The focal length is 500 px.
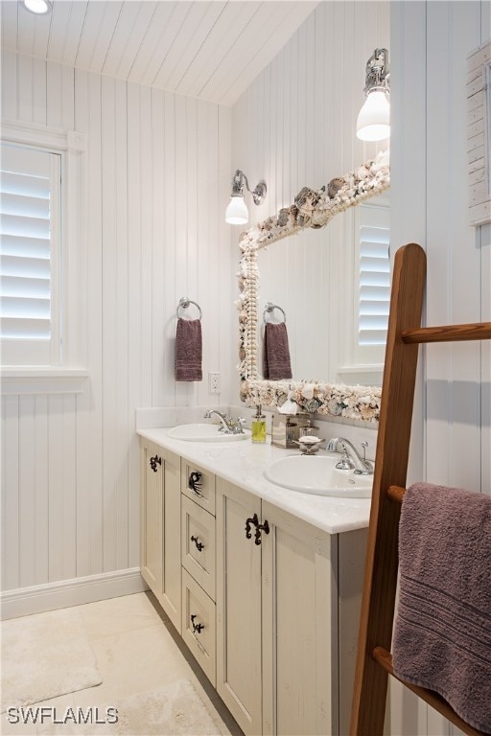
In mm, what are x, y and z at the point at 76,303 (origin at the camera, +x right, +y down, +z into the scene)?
(-855, -327, 2506)

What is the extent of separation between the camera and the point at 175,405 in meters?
2.75

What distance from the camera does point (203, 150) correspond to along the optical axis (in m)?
2.82

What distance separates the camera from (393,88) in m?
1.18

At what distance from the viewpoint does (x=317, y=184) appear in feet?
6.78

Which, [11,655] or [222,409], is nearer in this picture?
[11,655]

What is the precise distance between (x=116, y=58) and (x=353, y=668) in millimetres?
2712

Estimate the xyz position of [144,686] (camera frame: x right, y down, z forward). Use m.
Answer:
(-0.38, 1.19, 1.86)

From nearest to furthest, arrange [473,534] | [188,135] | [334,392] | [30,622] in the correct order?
[473,534], [334,392], [30,622], [188,135]

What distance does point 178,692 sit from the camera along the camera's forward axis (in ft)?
5.98

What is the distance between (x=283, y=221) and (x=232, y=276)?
68cm

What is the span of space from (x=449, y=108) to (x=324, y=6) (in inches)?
54.1

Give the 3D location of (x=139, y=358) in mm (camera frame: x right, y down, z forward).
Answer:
(-570, -49, 2668)

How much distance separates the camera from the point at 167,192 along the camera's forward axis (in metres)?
2.74

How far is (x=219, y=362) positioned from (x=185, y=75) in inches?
60.1

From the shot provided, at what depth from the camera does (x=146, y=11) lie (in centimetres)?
210

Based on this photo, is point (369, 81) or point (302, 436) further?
point (302, 436)

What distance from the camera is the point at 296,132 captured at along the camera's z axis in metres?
2.21

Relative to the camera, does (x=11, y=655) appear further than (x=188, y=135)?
No

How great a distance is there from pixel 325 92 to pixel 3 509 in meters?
2.36

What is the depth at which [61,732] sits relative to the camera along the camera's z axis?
5.42 feet

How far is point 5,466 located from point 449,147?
2274mm

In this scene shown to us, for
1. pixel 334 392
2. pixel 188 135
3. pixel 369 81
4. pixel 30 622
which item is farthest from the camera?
pixel 188 135
